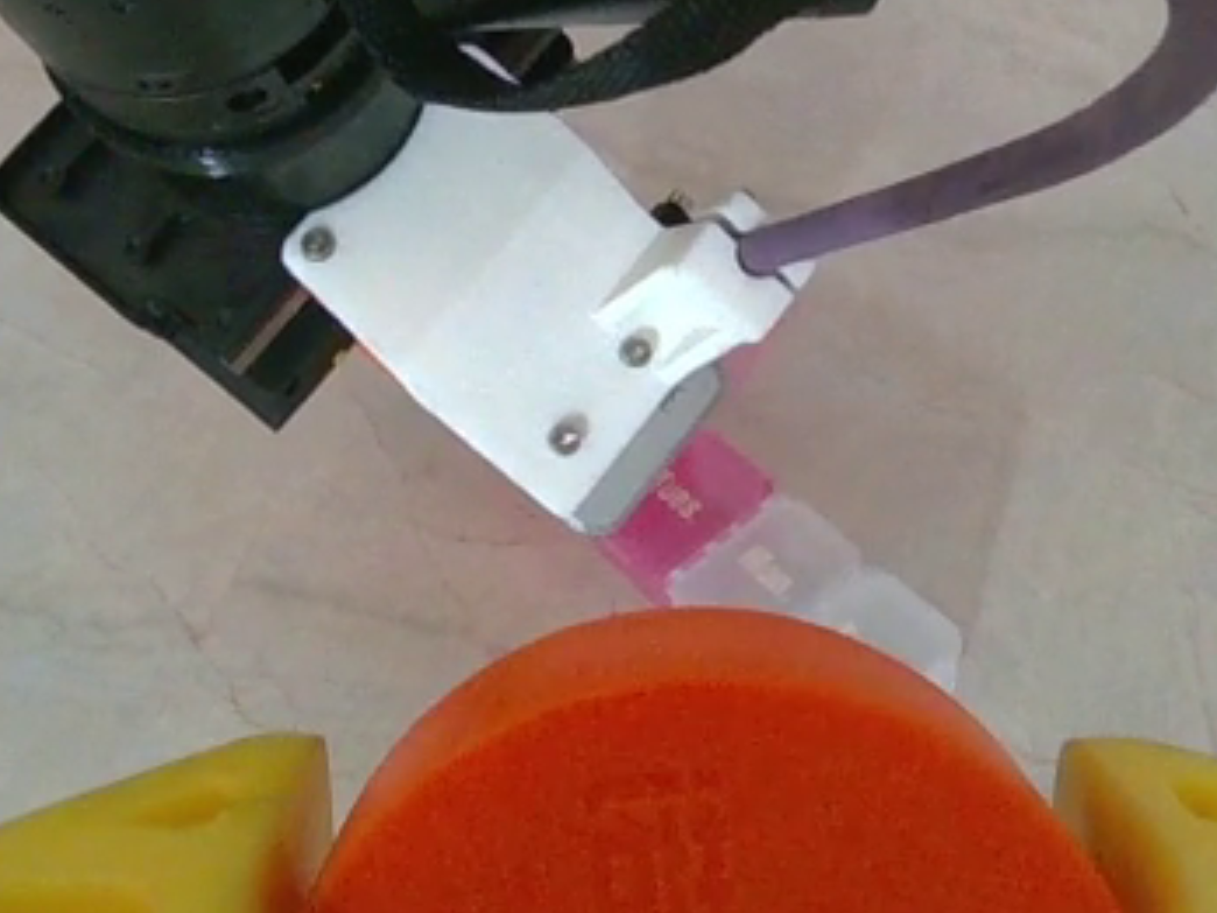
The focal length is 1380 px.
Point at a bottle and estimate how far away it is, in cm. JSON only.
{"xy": [715, 536], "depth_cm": 31.9}
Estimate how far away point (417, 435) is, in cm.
38.1
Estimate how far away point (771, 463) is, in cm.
36.1
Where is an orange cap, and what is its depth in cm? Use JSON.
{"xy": [694, 869], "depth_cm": 7.0}
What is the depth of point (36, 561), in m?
0.363
